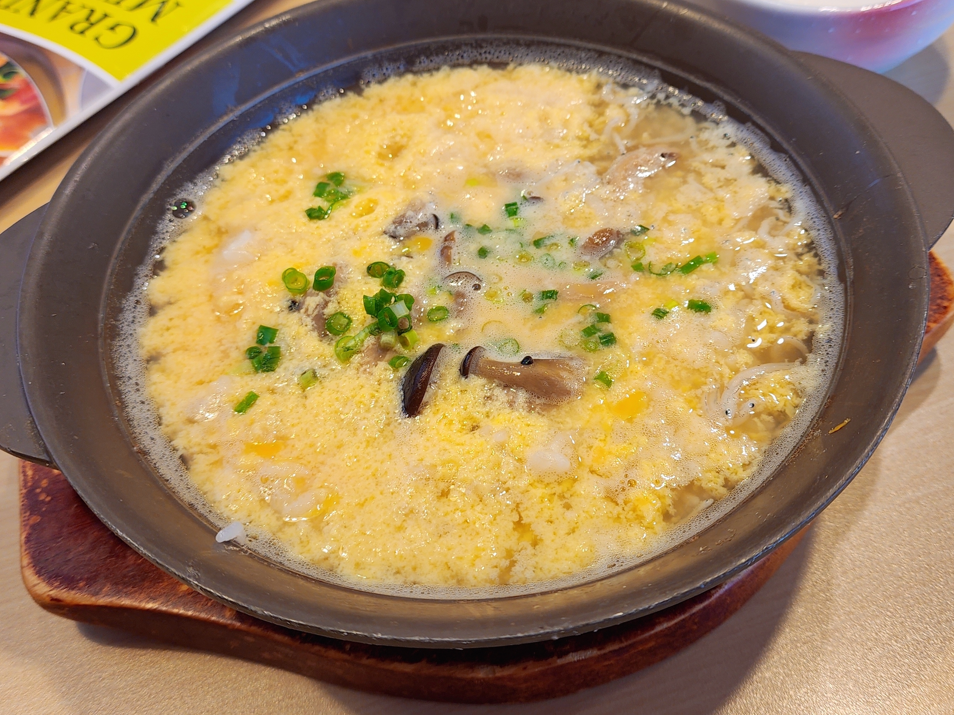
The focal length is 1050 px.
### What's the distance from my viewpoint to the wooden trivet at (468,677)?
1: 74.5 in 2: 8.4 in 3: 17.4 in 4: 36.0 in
2

